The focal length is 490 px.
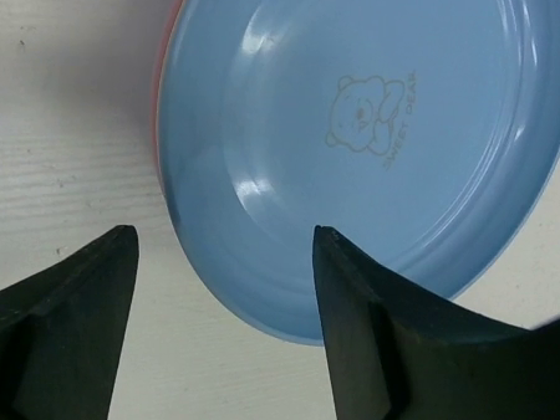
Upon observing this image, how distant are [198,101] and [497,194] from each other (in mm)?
161

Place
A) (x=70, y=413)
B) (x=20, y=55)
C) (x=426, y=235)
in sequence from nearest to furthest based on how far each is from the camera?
1. (x=70, y=413)
2. (x=20, y=55)
3. (x=426, y=235)

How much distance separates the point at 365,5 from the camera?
0.623ft

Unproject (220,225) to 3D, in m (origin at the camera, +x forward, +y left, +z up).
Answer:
(0.190, 0.023, -0.006)

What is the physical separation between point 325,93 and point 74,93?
103mm

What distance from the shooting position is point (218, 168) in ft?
0.61

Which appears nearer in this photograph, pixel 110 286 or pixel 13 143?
pixel 110 286

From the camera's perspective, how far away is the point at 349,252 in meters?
0.12

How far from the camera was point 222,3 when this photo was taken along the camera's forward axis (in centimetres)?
16.1

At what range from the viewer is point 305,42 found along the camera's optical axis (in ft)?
0.61

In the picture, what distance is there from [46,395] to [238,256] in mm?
119

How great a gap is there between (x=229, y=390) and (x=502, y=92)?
0.718 feet

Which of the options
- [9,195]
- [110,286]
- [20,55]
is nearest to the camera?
[110,286]

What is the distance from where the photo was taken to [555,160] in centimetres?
23.8

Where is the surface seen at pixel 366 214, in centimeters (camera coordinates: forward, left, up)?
(22.7, -3.9, -0.2)

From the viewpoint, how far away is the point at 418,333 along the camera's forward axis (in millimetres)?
67

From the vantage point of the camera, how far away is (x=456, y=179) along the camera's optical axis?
24.1 cm

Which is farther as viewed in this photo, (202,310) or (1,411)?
(202,310)

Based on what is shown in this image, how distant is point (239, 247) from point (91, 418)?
100 mm

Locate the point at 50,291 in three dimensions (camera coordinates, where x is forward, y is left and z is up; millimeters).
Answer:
(89, 43, -15)

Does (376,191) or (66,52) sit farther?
(376,191)

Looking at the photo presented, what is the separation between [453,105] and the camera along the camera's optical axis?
0.734 feet

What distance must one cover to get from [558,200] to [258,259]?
8.91 inches
